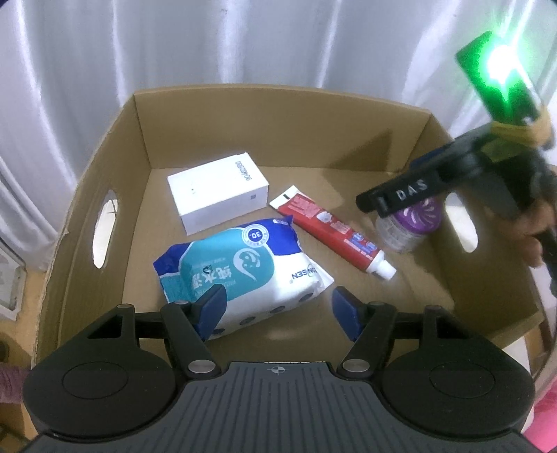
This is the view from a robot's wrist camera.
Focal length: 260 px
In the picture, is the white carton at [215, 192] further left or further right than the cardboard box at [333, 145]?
left
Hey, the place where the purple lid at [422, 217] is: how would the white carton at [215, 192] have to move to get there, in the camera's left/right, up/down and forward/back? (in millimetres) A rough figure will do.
213 to the right, 25 down, 9 back
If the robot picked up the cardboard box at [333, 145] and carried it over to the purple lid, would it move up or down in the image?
down
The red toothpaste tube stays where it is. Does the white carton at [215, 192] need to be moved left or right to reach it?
right
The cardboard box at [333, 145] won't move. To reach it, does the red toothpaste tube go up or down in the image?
up
